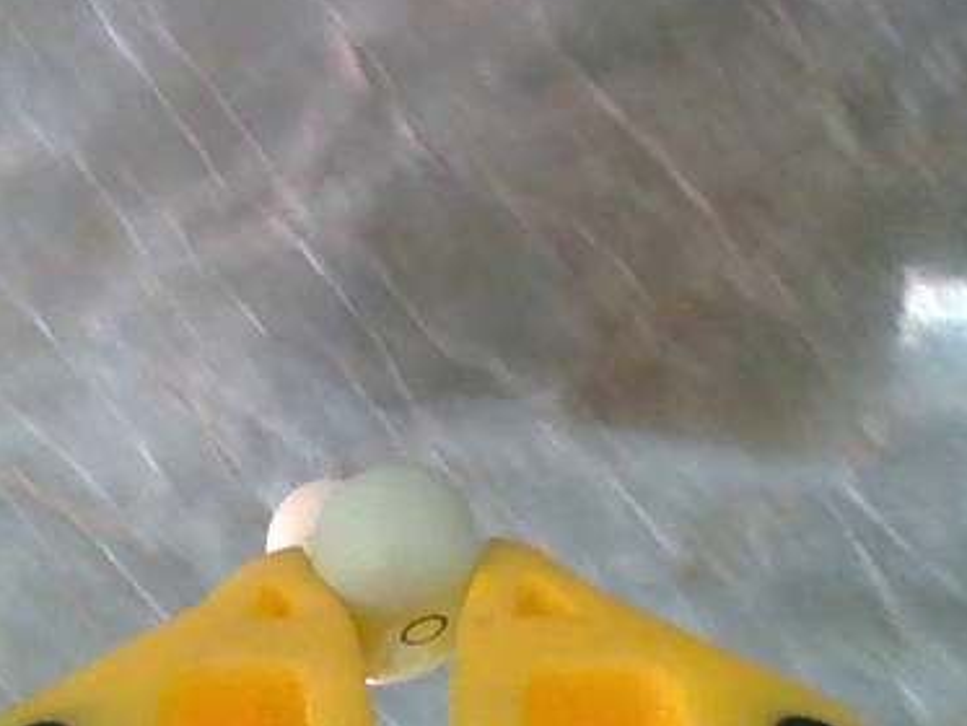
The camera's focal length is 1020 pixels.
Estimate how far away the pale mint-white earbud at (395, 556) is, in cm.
8.7
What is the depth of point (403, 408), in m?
0.111
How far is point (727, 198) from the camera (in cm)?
8.7
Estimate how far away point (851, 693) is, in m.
0.107
